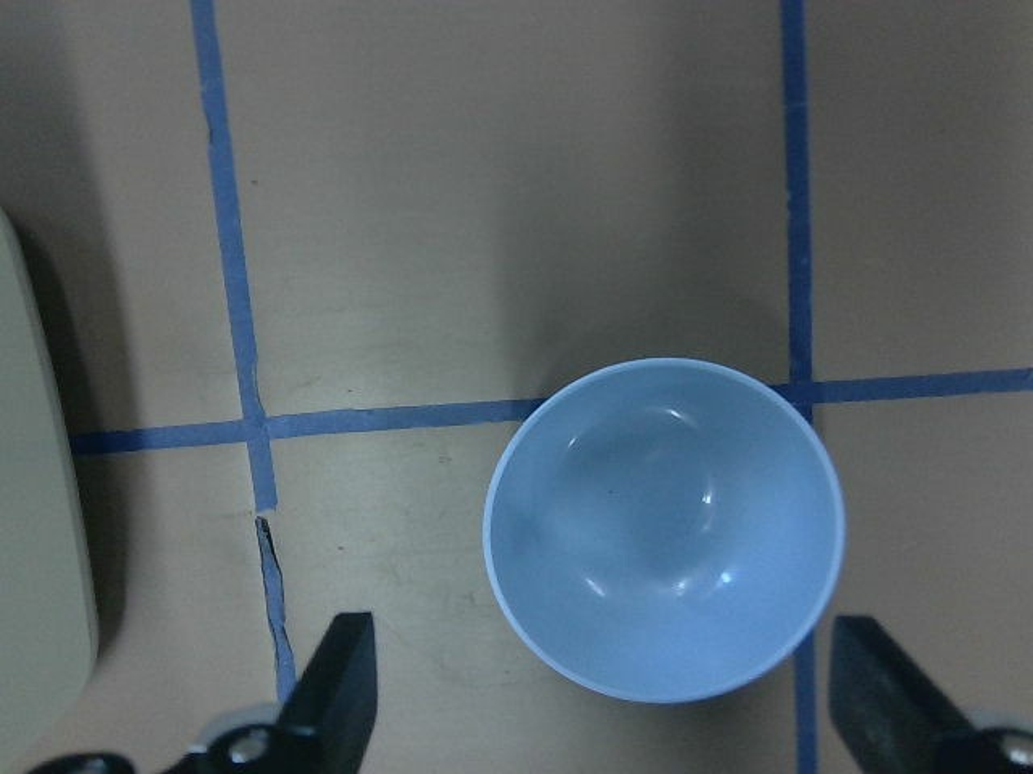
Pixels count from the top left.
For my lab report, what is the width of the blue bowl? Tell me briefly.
Probably around 0.134 m.
